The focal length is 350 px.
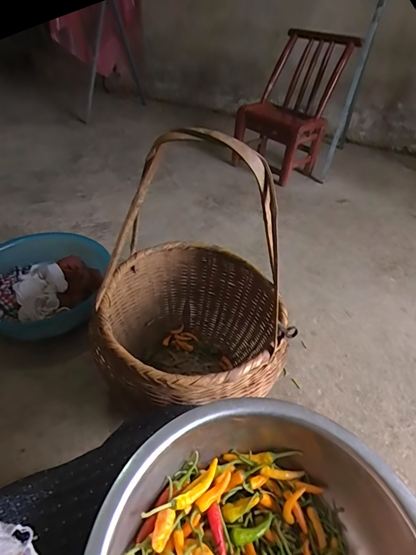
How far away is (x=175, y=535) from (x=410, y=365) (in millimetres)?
841

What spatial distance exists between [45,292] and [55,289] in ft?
0.107

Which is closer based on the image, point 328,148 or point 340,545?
point 340,545

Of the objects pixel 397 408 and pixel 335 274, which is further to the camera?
pixel 335 274

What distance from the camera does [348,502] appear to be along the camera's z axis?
1.377 feet

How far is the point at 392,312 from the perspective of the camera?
1.106m

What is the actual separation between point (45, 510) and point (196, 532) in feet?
0.543

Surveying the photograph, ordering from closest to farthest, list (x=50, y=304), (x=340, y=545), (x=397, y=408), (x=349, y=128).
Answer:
(x=340, y=545) → (x=397, y=408) → (x=50, y=304) → (x=349, y=128)

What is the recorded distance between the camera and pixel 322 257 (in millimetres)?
1309

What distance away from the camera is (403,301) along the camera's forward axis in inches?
45.00

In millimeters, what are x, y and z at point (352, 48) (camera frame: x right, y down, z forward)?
(625, -994, 1506)

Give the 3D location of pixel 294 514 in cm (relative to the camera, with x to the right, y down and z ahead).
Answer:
(10.3, 28.2, 41.2)

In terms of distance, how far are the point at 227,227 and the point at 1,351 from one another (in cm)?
89.6

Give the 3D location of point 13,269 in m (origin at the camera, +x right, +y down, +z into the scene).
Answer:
(-0.579, -0.025, 1.031)

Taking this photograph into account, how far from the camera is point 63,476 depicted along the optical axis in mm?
405

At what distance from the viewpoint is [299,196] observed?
1578 millimetres

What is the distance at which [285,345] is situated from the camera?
0.644m

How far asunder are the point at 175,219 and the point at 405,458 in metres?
1.073

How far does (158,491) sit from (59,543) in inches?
4.40

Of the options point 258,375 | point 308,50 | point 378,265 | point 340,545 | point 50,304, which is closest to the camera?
point 340,545

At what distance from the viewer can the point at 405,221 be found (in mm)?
1520

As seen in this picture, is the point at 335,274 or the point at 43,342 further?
the point at 335,274

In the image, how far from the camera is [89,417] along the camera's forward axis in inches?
31.62
